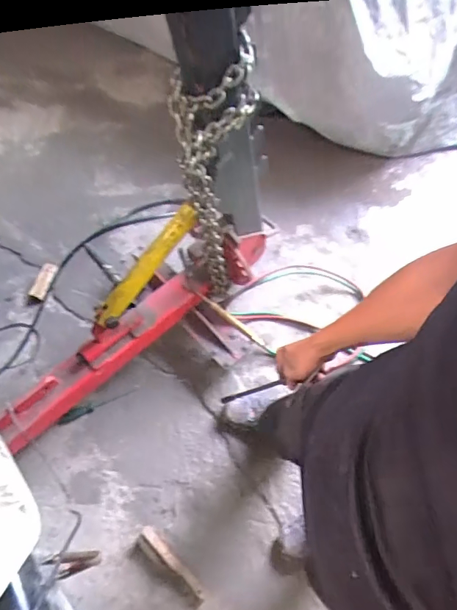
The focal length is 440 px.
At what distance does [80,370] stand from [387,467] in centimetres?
113.7

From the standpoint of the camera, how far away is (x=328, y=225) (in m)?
1.791

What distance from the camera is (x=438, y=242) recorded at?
2.290 metres

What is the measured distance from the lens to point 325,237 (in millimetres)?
1805

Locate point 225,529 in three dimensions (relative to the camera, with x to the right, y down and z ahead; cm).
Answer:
(-1.0, 64.6, 125.6)

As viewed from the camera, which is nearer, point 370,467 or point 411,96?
point 370,467

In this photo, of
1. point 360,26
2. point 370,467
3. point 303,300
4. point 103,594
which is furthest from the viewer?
point 360,26

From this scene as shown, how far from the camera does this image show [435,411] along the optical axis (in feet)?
0.848

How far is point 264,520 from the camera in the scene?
1268 mm

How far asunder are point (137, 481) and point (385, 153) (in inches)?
64.10

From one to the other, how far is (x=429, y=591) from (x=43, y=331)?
1.535 metres

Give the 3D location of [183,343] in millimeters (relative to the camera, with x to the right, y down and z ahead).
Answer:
(-152, 130, 1472)

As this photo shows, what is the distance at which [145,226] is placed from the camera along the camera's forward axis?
1748 mm

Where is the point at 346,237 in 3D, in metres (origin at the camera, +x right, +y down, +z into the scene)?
(0.488, -0.281, 1.808)

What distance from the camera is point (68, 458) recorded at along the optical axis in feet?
4.399

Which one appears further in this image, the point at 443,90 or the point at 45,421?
the point at 443,90

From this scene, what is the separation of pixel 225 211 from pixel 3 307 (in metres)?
0.917

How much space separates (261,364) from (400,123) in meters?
1.228

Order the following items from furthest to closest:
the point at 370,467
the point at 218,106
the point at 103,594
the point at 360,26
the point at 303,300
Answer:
the point at 360,26 → the point at 303,300 → the point at 103,594 → the point at 218,106 → the point at 370,467

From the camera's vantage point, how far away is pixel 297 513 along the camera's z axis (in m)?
1.282

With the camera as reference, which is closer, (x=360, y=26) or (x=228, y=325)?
(x=228, y=325)

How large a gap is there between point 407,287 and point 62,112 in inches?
97.51

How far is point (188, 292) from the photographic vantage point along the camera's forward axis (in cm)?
139.6
